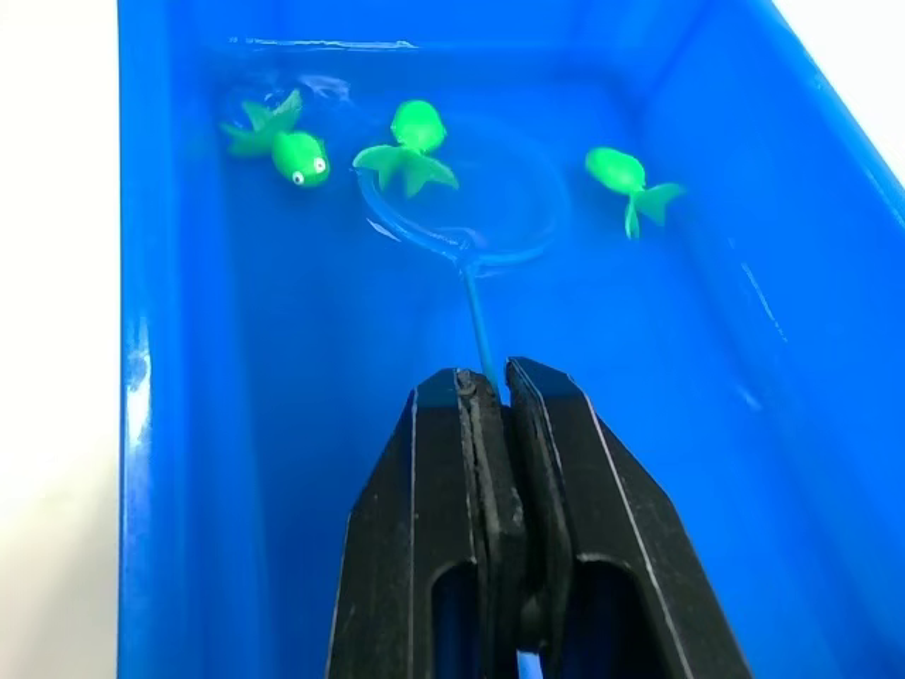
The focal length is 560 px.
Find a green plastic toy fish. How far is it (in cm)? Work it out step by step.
Position in the image: (614, 169)
Endpoints: (590, 172), (664, 218)
Size in pixels = sqrt((664 - 590)^2 + (218 - 172)^2) = 87 px
Real size ≈ 3.2 cm
Depth = focal length * real size / size in pixels = 560 * 3.2 / 87 = 20.6 cm
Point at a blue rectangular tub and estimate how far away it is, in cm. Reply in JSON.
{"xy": [730, 338], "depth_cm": 19.1}
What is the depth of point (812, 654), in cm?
15.0
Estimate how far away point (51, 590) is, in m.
0.129
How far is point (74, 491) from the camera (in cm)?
13.9
